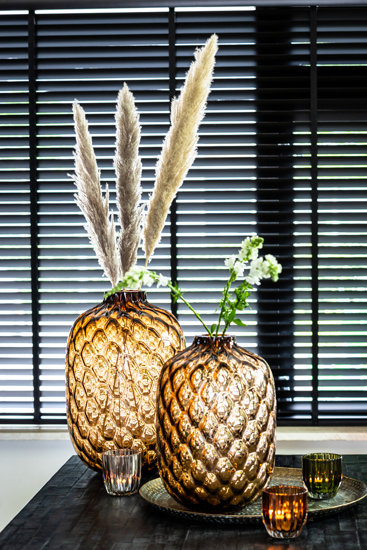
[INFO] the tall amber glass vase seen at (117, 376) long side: 0.3 m
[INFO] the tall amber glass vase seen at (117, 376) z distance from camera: 1.7 m
